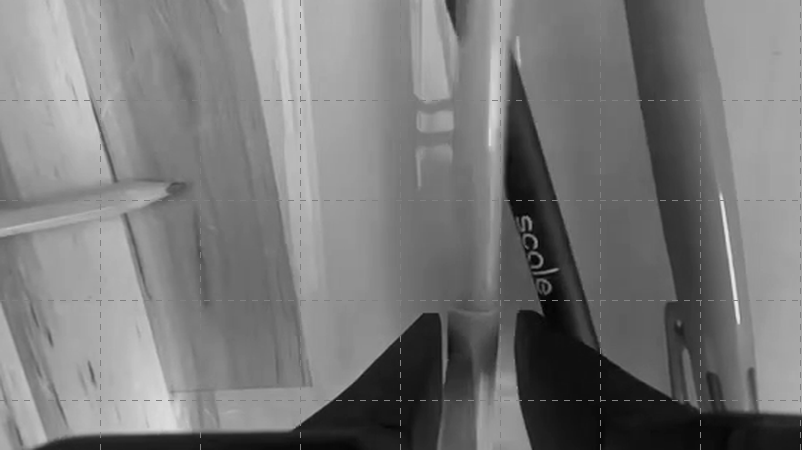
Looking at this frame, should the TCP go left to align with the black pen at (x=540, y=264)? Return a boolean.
False
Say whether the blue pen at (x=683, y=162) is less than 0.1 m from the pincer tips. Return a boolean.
True
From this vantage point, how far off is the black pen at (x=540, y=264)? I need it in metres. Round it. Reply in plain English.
I'd estimate 0.10 m.
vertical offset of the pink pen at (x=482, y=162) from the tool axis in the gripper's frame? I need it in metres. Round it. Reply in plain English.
Just 0.04 m up.
